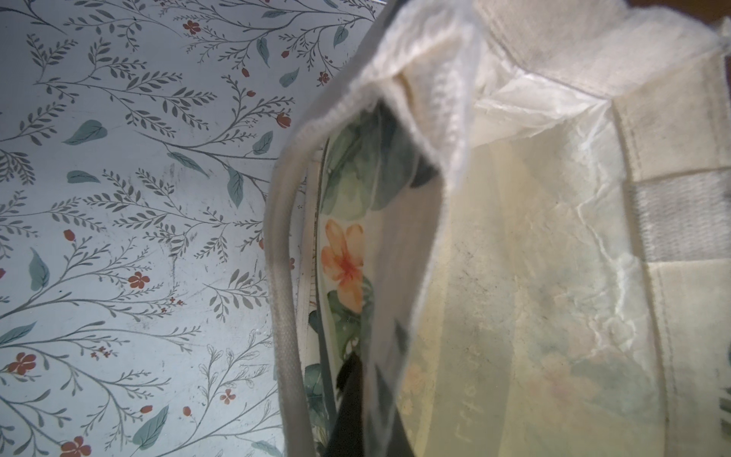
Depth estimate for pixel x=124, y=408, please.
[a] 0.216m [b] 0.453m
a
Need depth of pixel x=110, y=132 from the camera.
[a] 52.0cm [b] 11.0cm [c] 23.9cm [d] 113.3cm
c
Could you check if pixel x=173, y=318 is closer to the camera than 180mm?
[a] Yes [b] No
b
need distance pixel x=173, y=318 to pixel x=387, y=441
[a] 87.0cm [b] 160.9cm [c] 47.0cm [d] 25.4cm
d
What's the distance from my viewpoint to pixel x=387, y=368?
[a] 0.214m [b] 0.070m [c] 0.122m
b
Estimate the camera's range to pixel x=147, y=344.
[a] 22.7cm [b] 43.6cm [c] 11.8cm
a
